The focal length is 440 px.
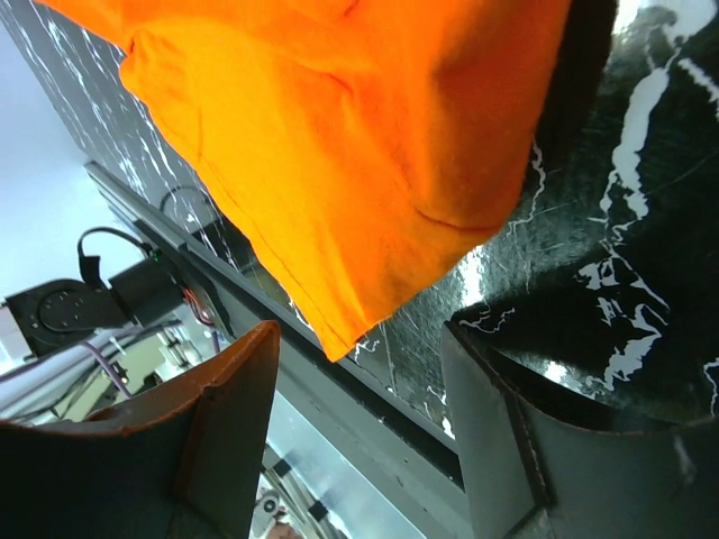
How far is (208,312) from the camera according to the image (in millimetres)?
442

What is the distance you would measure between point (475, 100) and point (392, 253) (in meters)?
0.053

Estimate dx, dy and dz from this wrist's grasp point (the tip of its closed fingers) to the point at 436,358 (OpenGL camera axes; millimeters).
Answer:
(30, -13, -20)

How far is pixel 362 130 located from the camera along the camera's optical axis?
9.9 cm

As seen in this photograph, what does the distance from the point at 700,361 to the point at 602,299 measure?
2.1cm

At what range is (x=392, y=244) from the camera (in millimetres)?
113

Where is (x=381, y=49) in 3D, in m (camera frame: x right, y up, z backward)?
(0.004, 0.048, -0.093)

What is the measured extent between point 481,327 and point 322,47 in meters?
0.090

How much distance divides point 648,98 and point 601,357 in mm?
62

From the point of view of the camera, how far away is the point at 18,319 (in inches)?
14.49

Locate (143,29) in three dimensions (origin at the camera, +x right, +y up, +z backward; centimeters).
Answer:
(-9.2, 10.2, -18.1)

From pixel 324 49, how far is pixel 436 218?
0.051 m

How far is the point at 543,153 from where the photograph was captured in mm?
89

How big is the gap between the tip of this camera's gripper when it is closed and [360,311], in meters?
0.041

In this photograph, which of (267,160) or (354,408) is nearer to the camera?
(267,160)

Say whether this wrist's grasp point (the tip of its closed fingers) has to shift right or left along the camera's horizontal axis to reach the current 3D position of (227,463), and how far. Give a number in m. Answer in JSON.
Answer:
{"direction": "left", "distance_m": 0.028}

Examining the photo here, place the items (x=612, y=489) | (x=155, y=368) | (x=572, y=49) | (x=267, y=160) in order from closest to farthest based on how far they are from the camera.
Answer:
(x=612, y=489) → (x=572, y=49) → (x=267, y=160) → (x=155, y=368)

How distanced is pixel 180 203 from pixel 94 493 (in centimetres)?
31.6

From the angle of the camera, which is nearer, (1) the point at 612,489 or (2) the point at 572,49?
(1) the point at 612,489

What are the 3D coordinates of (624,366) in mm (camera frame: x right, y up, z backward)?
(61, -22, -103)

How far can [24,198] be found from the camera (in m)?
0.615

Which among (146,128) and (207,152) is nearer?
(207,152)

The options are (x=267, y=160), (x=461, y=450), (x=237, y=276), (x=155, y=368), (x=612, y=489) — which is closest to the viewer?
(x=612, y=489)

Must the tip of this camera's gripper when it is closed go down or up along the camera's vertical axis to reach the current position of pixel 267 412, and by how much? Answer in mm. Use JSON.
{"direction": "down", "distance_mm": 22}

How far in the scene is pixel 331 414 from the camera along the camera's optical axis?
33.2cm

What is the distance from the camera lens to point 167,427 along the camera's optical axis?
67 mm

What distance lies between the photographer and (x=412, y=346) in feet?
0.583
